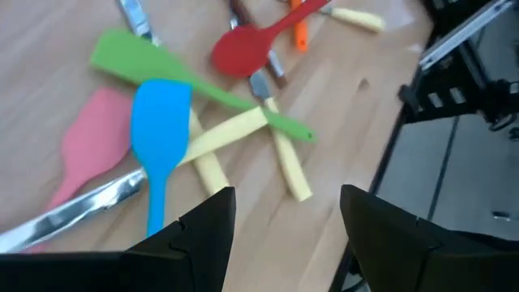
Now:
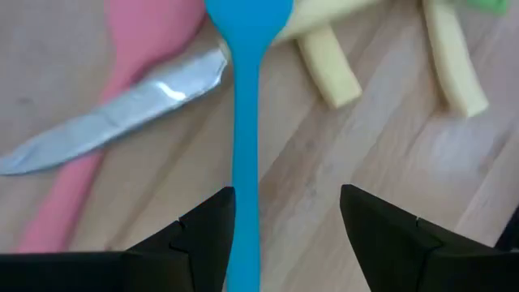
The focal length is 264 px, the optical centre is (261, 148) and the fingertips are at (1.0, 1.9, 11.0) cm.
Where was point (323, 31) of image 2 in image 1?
[209, 156]
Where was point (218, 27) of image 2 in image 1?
[137, 158]
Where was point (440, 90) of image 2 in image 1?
[287, 185]
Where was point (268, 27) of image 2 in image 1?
[173, 157]
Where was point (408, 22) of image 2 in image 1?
[263, 146]
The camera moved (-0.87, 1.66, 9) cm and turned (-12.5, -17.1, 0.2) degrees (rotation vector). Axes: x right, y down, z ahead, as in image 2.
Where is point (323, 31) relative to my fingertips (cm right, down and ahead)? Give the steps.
Match in image 1: (209, 156)
Lens distortion: small
With the camera's turn undone = (209, 156) rotated by (12.5, 17.1, -0.2) degrees = (289, 98)
Disparity in y = 98 - 31 = 67 px
Pixels from centre = 98 - 148 = -50 px
Depth = (focal length × move down - pixels from centre × move ahead) / disparity = (264 × 1.66 - (-50) × 9) / 67 = (438.24 - (-450)) / 67 = 888.24 / 67 = 13.3 cm
Right of the camera = (x - centre x) × depth / focal length = (323 - 261) × 13.3 / 264 = 3.1 cm
Down from the camera = (y - centre y) × depth / focal length = (31 - 148) × 13.3 / 264 = -5.9 cm
Offset = (right, down, depth) - fingertips = (3.1, -5.9, 13.3) - (1.0, 1.9, 11.0) = (2.1, -7.8, 2.3) cm
Between the fingers? no
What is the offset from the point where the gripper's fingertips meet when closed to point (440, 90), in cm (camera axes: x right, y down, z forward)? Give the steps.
Match in image 1: (287, 185)
Lens distortion: small
With the camera's turn undone = (287, 185) rotated by (12.5, 17.1, -0.2) degrees = (371, 127)
Disparity in x = 371 - 440 = -69 px
Pixels from centre = 371 - 261 = 110 px
Depth = (focal length × move right - pixels from centre × move ahead) / disparity = (264 × (-0.87) - 110 × 9) / (-69) = (-229.68 - 990) / (-69) = -1219.68 / (-69) = 17.7 cm
Right of the camera ≈ 12.2 cm
Down from the camera ≈ -4.0 cm
Offset = (right, down, depth) - fingertips = (12.2, -4.0, 17.7) - (1.0, 1.9, 11.0) = (11.2, -5.9, 6.7) cm
Between the fingers? no
